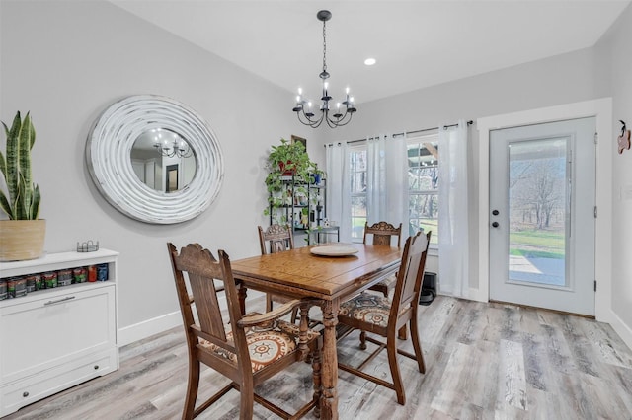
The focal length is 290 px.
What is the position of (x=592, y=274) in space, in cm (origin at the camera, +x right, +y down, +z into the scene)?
(272, 64, 283)

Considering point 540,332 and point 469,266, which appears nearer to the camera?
point 540,332

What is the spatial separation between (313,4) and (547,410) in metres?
3.07

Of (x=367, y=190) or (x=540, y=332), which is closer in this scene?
(x=540, y=332)

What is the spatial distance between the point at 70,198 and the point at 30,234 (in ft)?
1.47

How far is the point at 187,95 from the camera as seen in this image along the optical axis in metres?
2.79

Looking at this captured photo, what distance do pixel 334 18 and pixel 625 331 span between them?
3.51m

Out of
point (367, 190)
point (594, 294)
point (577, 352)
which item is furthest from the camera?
point (367, 190)

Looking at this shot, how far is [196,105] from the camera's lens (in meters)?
2.86

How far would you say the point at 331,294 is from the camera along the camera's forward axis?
1347 millimetres

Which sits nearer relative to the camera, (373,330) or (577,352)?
(373,330)

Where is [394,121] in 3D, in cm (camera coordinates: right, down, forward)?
(109, -123, 399)

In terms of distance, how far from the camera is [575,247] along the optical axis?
2.90 meters

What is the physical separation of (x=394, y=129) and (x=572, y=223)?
2.23 metres

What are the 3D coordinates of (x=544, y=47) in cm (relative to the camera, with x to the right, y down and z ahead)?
(227, -161, 284)

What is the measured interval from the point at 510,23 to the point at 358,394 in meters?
3.16

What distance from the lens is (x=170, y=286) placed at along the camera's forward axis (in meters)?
2.69

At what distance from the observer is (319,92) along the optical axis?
400cm

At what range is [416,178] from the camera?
3.91 meters

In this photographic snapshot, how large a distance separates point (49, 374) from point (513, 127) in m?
4.49

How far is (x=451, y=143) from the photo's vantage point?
137 inches

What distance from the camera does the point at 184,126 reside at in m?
2.71

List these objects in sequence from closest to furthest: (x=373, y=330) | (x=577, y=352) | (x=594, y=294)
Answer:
(x=373, y=330), (x=577, y=352), (x=594, y=294)
